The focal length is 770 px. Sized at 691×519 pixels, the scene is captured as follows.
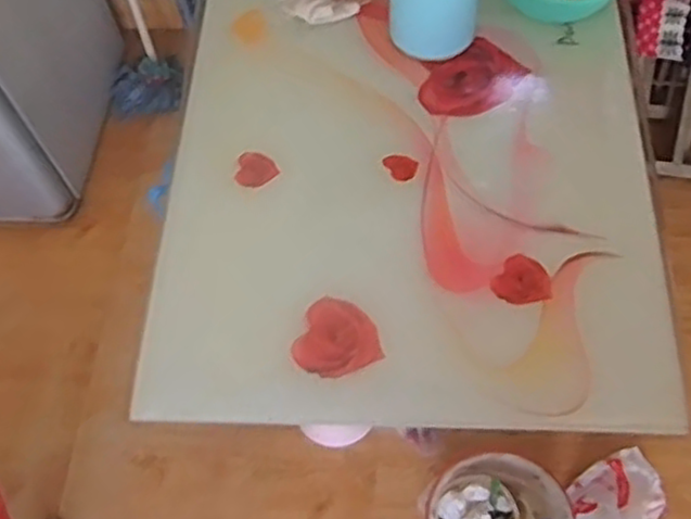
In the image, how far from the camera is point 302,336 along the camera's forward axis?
1.079m

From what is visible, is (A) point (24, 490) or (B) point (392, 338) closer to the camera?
(B) point (392, 338)

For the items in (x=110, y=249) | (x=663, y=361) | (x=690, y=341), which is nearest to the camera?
(x=663, y=361)

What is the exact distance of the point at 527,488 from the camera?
1.272 m

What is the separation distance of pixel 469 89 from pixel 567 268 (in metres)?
0.369

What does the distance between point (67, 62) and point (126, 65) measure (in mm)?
306

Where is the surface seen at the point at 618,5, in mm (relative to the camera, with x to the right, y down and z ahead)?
(482, -447, 1357)

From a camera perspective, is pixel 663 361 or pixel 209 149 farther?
pixel 209 149

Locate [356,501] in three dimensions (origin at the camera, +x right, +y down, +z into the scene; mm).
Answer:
(22, 480, 1528)

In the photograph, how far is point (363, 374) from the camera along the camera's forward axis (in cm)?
103.8

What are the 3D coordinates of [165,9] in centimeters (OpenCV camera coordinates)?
(-50.3, -69.8, 216.1)

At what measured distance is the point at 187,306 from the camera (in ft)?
3.621

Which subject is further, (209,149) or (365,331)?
(209,149)

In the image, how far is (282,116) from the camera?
1.257 metres

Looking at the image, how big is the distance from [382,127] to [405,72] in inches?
4.87

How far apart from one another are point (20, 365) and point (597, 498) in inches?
52.18

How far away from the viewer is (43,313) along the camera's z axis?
1.904 m

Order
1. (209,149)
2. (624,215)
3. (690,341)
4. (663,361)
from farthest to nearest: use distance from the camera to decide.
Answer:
(690,341) → (209,149) → (624,215) → (663,361)

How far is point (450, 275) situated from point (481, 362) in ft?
0.428

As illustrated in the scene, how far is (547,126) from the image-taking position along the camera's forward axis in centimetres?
121.0

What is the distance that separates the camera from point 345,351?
105.9cm

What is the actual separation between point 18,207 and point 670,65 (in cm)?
159.8

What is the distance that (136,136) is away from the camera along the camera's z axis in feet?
7.261
